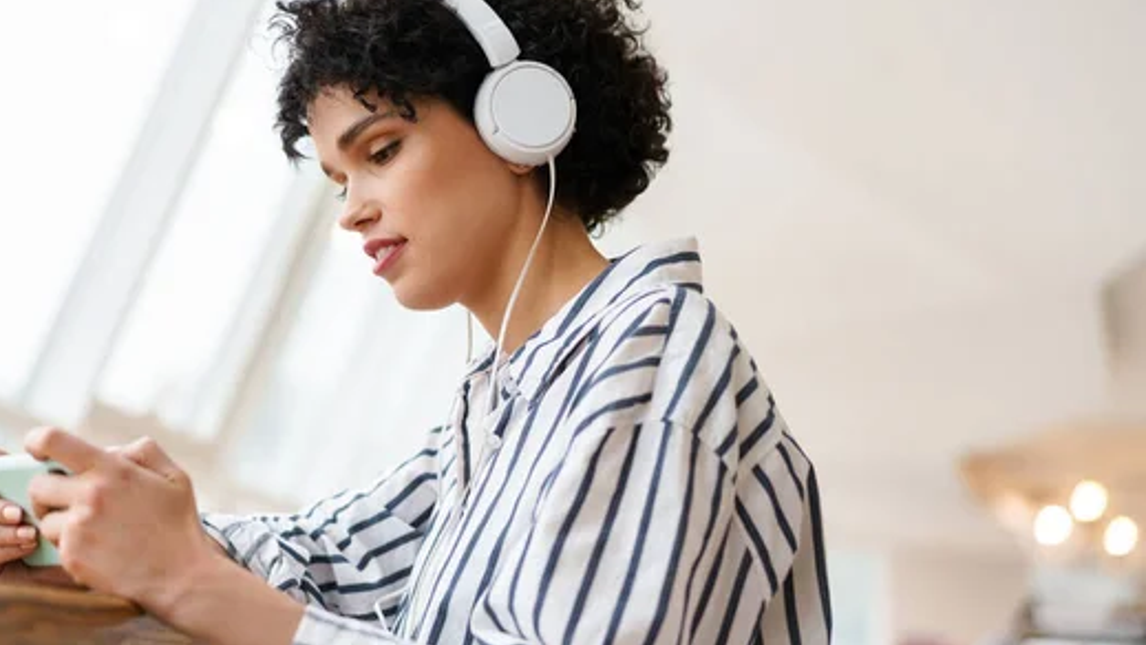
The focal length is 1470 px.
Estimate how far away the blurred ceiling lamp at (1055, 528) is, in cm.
880.5
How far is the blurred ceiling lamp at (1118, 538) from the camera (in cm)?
831.2
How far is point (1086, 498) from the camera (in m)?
8.664
